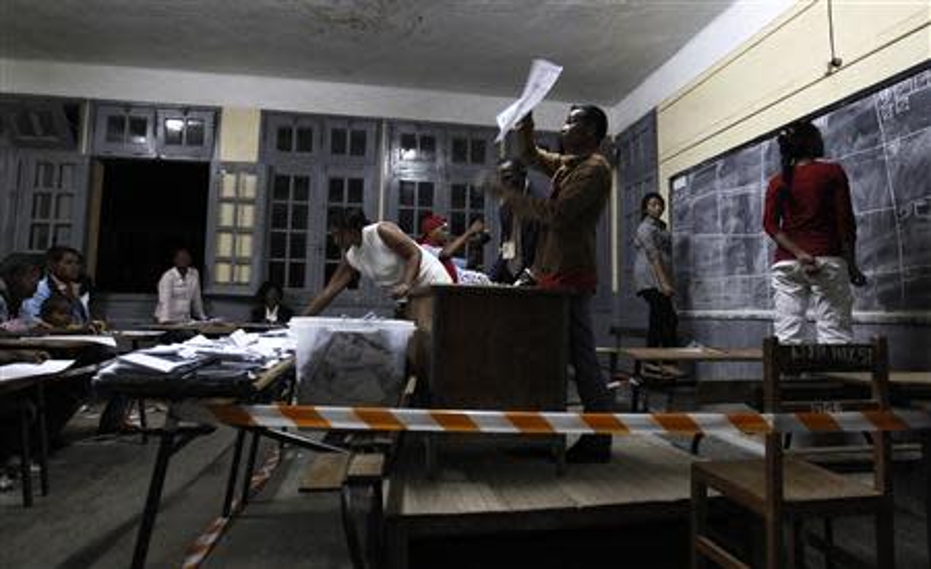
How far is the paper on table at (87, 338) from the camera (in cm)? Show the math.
Endpoints: (41, 337), (117, 345)
Real size: about 37.8 cm
Size in pixels = sqrt((117 - 41)^2 + (345 - 337)^2) = 76 px
Focal length: about 570 px
Depth = focal length * real size / size in pixels = 570 * 37.8 / 76 = 283.5 cm
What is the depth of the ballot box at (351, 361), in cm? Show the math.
Endpoints: (289, 330), (414, 330)
Real size: about 33.4 cm
Size in pixels = 414 - 289 = 125 px
Depth = focal length * real size / size in pixels = 570 * 33.4 / 125 = 152.3 cm
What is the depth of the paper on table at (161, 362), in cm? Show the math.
Endpoints: (117, 358), (185, 367)
Real size: about 14.6 cm
Size in pixels = sqrt((185 - 117)^2 + (367 - 358)^2) = 69 px
Depth = focal length * real size / size in pixels = 570 * 14.6 / 69 = 120.6 cm
